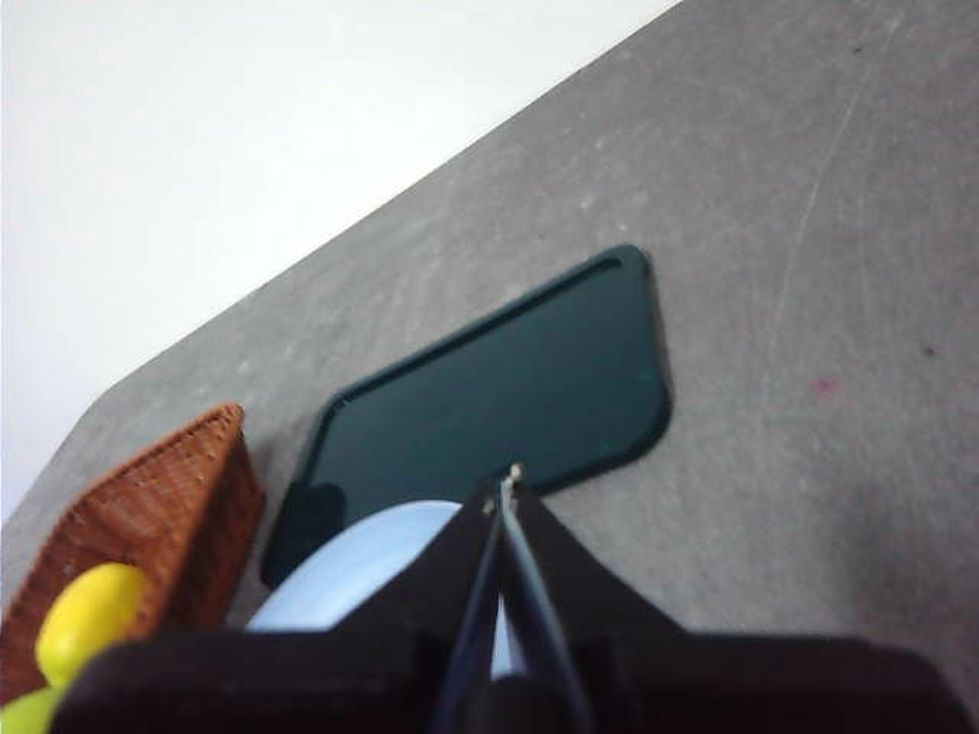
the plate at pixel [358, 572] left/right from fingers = left 7.1 centimetres
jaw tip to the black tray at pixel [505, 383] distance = 27.3 centimetres
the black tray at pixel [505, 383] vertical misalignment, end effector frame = down 8.1 centimetres
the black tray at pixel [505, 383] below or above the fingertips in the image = above
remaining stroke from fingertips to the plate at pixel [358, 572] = 17.8 centimetres
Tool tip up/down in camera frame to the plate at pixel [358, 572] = down
